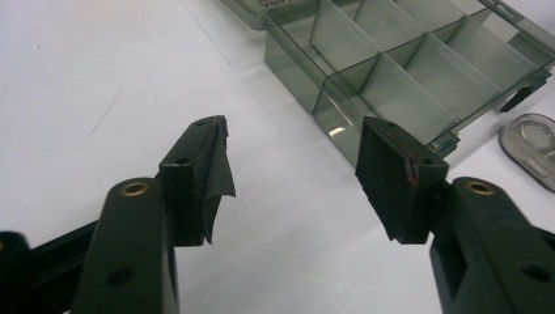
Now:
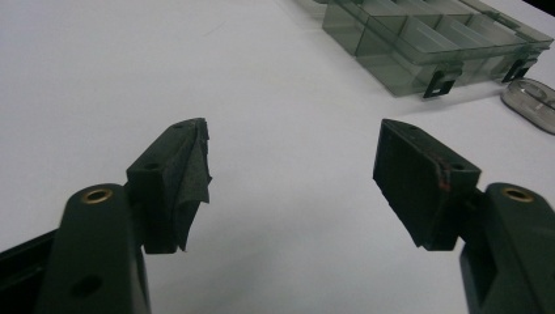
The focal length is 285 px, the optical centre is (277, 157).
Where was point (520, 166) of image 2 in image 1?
hidden
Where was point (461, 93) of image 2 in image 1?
hidden
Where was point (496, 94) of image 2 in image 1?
[494, 134]
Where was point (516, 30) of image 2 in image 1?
[519, 30]
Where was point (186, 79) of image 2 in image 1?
hidden
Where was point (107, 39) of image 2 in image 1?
out of view
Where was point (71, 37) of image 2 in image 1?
out of view
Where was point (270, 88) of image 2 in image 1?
hidden
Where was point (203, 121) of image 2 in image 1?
on the gripper
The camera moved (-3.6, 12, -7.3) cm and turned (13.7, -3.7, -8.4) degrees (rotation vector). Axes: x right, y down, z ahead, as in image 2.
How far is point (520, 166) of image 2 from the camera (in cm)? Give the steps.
Same point in image 1: hidden, so can't triangulate
Estimated depth: about 20.9 cm
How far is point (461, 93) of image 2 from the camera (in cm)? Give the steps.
Same point in image 1: hidden, so can't triangulate
Estimated depth: about 26.6 cm
